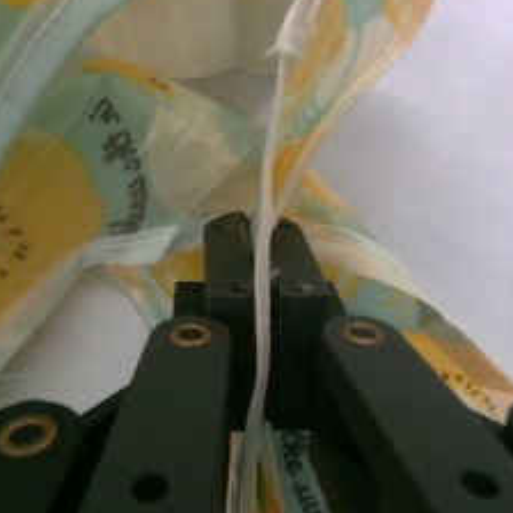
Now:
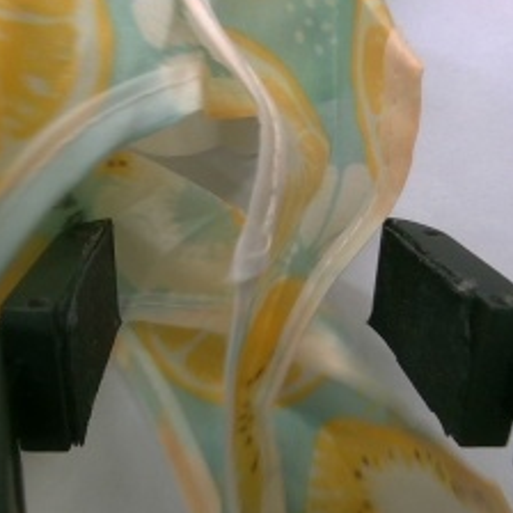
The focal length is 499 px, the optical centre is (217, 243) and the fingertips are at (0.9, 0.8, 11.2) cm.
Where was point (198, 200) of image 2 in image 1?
[234, 121]
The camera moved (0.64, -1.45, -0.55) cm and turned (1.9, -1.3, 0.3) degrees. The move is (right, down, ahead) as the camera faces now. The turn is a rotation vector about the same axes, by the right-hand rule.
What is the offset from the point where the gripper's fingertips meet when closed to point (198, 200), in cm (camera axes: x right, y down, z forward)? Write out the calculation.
In image 1: (234, 121)
Lens distortion: small
Without the rotation = (234, 121) rotated by (-1.9, 1.3, -0.3) degrees = (245, 138)
Shift in y = 138 - 200 = -62 px
Pixels from centre = 138 - 243 = -105 px
Depth = (focal length * move down - pixels from centre * move ahead) / shift = (499 * (-1.45) - (-105) * (-0.55)) / (-62) = (-723.55 - 57.75) / (-62) = -781.3 / (-62) = 12.6 cm
Right of the camera = (x - centre x) * depth / focal length = (198 - 217) * 12.6 / 499 = -0.5 cm
Down from the camera = (y - centre y) * depth / focal length = (200 - 243) * 12.6 / 499 = -1.1 cm
From the fingertips = (right, down, depth) - fingertips = (-0.5, -1.1, 12.6) - (0.9, 0.8, 11.2) = (-1.4, -1.9, 1.4) cm
Between the fingers? no
